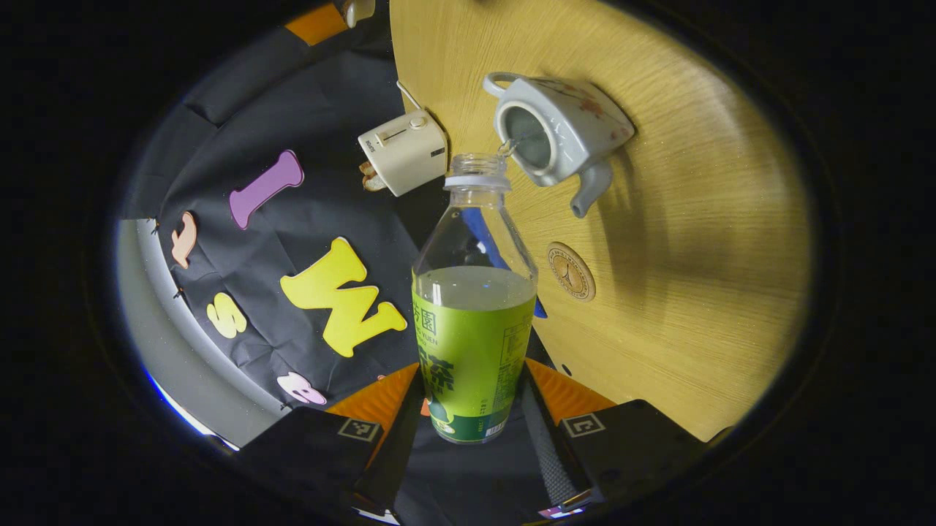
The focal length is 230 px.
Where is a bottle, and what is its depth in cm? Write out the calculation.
Pixel: (472, 267)
Edge pixels: (413, 298), (534, 298)
Apparent size = 534 - 413 = 121 px
Physical size: about 5.2 cm
Distance = focal length * physical size / apparent size = 230 * 5.2 / 121 = 9.9 cm
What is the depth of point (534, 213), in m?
0.36
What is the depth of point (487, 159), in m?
0.09
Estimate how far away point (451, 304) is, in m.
0.09
